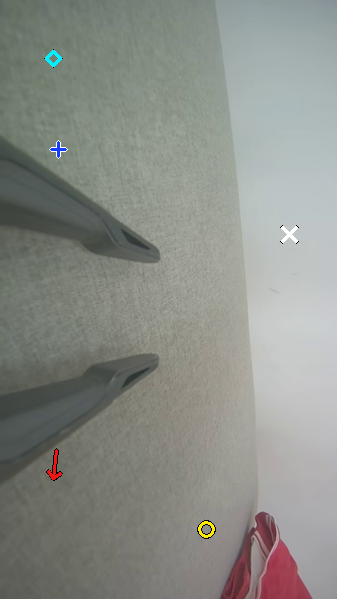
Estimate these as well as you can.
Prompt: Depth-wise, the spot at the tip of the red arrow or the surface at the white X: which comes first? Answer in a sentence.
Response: Looking at the spot at the tip of the red arrow and the surface at the white X, the camera sits closer to the spot at the tip of the red arrow.

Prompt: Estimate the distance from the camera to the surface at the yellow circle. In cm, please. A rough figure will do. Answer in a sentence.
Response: Relative to the camera, the surface at the yellow circle sits at a depth of 20 centimeters.

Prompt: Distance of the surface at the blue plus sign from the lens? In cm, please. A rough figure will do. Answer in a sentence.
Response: From where the picture was taken, the surface at the blue plus sign is about 8 centimeters away.

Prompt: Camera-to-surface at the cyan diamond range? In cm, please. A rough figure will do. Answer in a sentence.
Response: In this image, the depth of the surface at the cyan diamond is roughly 8 centimeters.

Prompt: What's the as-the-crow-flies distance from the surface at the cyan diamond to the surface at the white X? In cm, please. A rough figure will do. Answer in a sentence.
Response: The Euclidean distance from the surface at the cyan diamond to the surface at the white X measures 42 centimeters.

